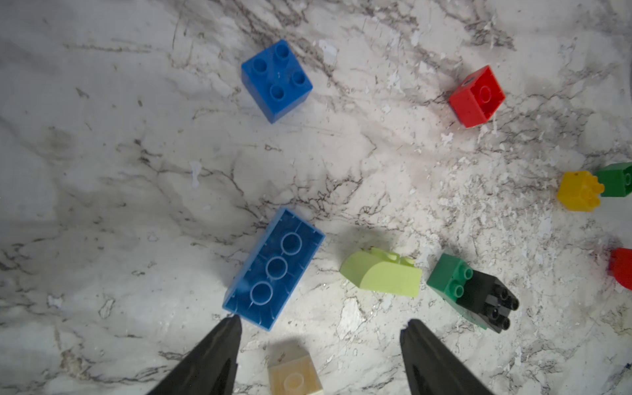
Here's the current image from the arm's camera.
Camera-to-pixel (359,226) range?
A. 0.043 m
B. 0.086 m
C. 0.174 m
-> C. 0.174 m
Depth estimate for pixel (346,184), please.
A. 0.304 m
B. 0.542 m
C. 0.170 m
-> C. 0.170 m
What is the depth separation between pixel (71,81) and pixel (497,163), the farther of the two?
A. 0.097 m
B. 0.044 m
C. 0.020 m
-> A. 0.097 m
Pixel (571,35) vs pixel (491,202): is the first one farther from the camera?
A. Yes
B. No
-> A. Yes
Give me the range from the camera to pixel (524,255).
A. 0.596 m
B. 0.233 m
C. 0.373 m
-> B. 0.233 m
